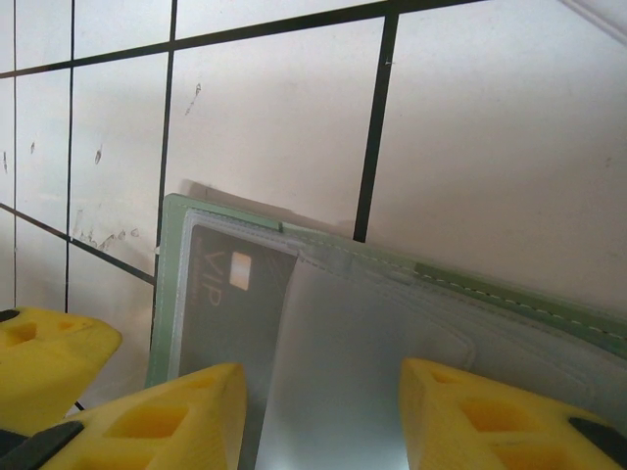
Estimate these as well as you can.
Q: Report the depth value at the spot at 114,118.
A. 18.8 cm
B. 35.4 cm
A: A
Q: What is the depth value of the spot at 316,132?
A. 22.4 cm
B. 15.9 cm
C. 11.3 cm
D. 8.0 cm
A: C
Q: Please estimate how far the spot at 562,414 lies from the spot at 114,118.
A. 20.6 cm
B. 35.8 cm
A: A
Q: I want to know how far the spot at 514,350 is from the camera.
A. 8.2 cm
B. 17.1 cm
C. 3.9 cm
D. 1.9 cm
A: A
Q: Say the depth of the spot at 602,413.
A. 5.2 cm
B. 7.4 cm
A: B
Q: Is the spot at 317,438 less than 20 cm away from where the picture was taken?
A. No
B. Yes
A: B
